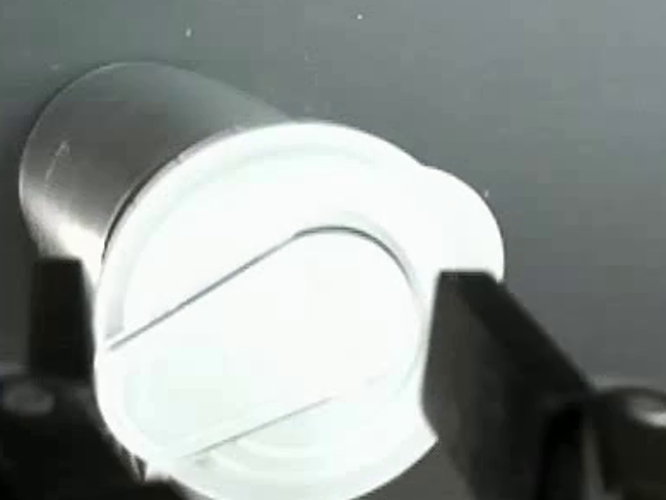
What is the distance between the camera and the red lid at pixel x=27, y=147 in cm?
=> red lid not found
